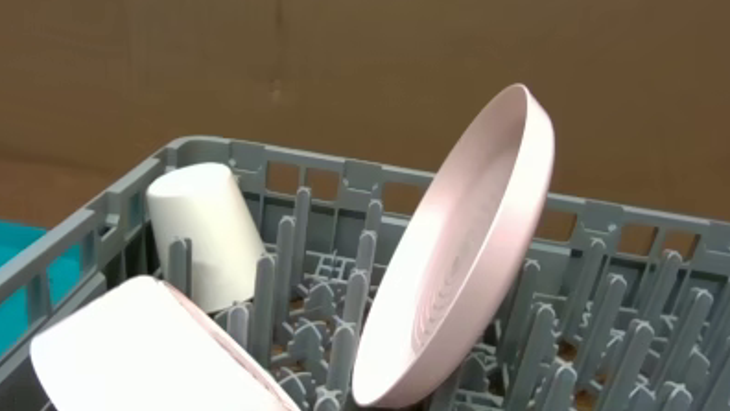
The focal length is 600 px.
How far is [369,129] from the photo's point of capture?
23.54 inches

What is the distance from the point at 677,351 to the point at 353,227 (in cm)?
24.5

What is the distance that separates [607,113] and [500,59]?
0.364 ft

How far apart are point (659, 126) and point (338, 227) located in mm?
315

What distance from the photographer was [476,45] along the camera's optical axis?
1.822 ft

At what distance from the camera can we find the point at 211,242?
14.66 inches

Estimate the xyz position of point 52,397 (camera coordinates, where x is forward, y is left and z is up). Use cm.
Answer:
(18.2, 9.9, -6.1)

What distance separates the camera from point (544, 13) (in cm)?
53.9

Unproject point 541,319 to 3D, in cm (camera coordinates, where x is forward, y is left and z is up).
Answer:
(32.8, -9.5, -6.2)

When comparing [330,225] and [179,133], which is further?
[179,133]

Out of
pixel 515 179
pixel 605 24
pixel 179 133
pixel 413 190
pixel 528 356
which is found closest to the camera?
pixel 515 179

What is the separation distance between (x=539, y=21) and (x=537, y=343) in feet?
1.061

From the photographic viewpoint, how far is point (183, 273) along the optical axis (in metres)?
0.349

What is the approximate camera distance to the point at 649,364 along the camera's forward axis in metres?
0.431

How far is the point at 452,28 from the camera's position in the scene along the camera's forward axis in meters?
0.553

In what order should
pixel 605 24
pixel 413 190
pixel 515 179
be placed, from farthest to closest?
pixel 605 24, pixel 413 190, pixel 515 179

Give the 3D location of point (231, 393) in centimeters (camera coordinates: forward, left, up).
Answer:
(19.7, 4.5, -6.3)

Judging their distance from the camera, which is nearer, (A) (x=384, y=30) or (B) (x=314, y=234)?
(B) (x=314, y=234)

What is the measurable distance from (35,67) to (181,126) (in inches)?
6.50

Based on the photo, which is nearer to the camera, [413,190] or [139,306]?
[139,306]

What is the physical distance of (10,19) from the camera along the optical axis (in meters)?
0.597

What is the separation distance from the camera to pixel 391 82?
0.578m

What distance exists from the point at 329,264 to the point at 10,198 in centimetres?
32.5
